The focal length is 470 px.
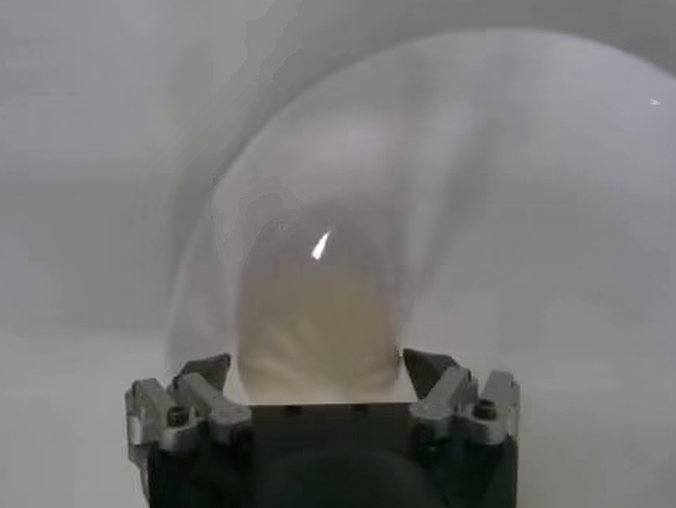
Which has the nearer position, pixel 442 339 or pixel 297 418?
pixel 297 418

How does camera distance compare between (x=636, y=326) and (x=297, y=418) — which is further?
(x=636, y=326)

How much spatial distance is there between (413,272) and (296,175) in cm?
8.0

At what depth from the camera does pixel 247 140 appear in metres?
0.24

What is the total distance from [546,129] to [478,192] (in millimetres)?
44

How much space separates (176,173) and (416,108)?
0.13m

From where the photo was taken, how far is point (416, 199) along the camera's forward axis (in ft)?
0.81

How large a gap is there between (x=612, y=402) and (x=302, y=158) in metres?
0.21

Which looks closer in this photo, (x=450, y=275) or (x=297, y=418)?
(x=297, y=418)

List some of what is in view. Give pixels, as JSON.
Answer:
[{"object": "baozi", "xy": [317, 334]}]

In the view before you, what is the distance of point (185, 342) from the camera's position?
0.23 metres

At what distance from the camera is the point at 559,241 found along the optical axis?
0.26 m

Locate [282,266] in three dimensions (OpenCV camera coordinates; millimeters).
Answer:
(-29, 7, 240)

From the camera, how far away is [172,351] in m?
0.22

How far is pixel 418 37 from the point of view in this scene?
248mm

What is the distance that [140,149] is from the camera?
9.52 inches

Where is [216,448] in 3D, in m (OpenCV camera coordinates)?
(-0.039, 0.062, 0.145)

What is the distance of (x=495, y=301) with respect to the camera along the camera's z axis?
0.26m
